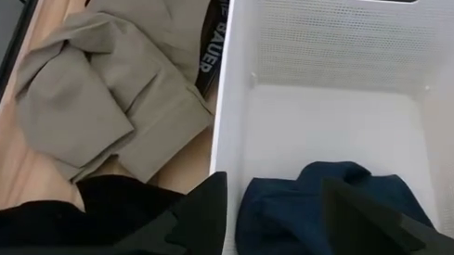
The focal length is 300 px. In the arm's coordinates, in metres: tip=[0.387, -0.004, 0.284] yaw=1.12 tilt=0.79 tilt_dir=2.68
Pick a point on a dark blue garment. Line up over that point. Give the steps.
Dark blue garment: pixel (281, 241)
Spot straight below the gripper: (254, 243)
Error right in the image ≈ 0.028 m
Error up in the image ≈ 0.001 m
Image right, in the arm's axes = (cos(yaw), sin(yaw)) = (cos(1.12), sin(1.12)) = (0.436, 0.900)
Image up, in the arm's axes = (-sin(yaw), cos(yaw)) = (-0.900, 0.436)
Move = error right · image right + error up · image up = 0.028 · (0.436, 0.900) + 0.001 · (-0.900, 0.436) = (0.011, 0.026) m
Goal = tip + move = (0.387, -0.004) + (0.011, 0.026) = (0.398, 0.022) m
Length of the move = √(0.011² + 0.026²) = 0.028 m
Already lined up (within 0.02 m)? 0.028 ≥ 0.02, so no
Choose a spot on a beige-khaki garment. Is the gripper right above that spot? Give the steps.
Beige-khaki garment: pixel (110, 102)
Spot straight below the gripper: (254, 243)
Error right in the image ≈ -0.178 m
Error up in the image ≈ 0.165 m
Image right, in the arm's axes = (cos(yaw), sin(yaw)) = (cos(1.12), sin(1.12)) = (0.436, 0.900)
Image up, in the arm's axes = (-sin(yaw), cos(yaw)) = (-0.900, 0.436)
Move = error right · image right + error up · image up = -0.178 · (0.436, 0.900) + 0.165 · (-0.900, 0.436) = (-0.226, -0.088) m
Goal = tip + move = (0.387, -0.004) + (-0.226, -0.088) = (0.161, -0.092) m
Length of the move = √((-0.226)² + (-0.088)²) = 0.243 m
Lined up (within 0.02 m)? 0.243 ≥ 0.02, so no
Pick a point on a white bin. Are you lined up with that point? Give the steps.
White bin: pixel (393, 86)
Spot straight below the gripper: (254, 243)
Error right in the image ≈ 0.202 m
Error up in the image ≈ 0.214 m
Image right, in the arm's axes = (cos(yaw), sin(yaw)) = (cos(1.12), sin(1.12)) = (0.436, 0.900)
Image up, in the arm's axes = (-sin(yaw), cos(yaw)) = (-0.900, 0.436)
Move = error right · image right + error up · image up = 0.202 · (0.436, 0.900) + 0.214 · (-0.900, 0.436) = (-0.105, 0.275) m
Goal = tip + move = (0.387, -0.004) + (-0.105, 0.275) = (0.282, 0.271) m
Length of the move = √((-0.105)² + 0.275²) = 0.294 m
Lined up (within 0.02 m)? 0.294 ≥ 0.02, so no
